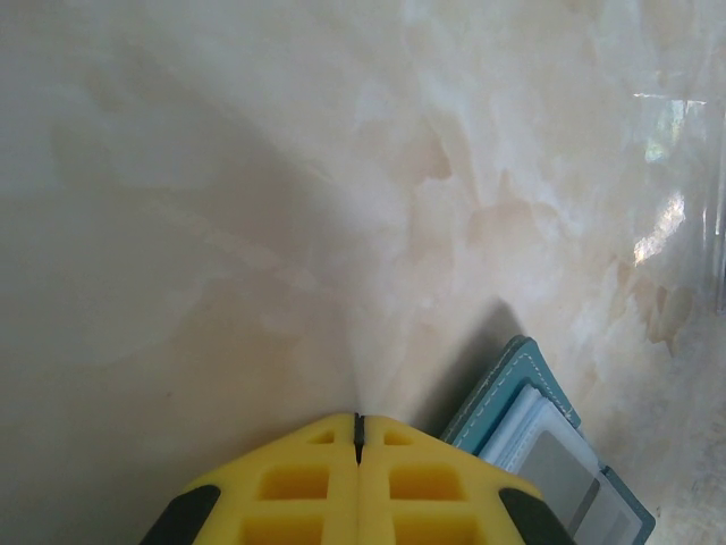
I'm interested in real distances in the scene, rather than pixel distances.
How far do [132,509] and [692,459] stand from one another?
0.293 m

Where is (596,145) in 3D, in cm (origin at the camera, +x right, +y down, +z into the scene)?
(6.5, -3.5, 12.0)

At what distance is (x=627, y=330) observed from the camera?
0.160 metres

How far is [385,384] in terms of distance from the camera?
97 mm

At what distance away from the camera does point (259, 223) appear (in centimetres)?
7.2

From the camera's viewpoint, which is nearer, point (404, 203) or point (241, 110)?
point (241, 110)

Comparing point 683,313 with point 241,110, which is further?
point 683,313

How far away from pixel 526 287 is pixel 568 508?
0.246ft

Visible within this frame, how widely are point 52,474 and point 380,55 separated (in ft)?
0.274

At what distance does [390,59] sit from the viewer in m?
0.078

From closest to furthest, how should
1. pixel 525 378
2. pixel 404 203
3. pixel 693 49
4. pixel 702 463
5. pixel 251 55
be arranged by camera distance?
pixel 251 55, pixel 404 203, pixel 525 378, pixel 693 49, pixel 702 463

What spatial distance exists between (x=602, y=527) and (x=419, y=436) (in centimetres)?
12.8

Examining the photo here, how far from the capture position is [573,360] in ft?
0.467

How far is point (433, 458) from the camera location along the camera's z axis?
0.236 ft

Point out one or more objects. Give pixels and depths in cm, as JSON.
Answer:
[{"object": "holder", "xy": [511, 382], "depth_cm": 10.7}]

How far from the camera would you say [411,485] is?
7.2cm

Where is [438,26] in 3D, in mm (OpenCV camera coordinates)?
(15, -46, 82)

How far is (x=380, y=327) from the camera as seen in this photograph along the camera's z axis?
0.093 metres
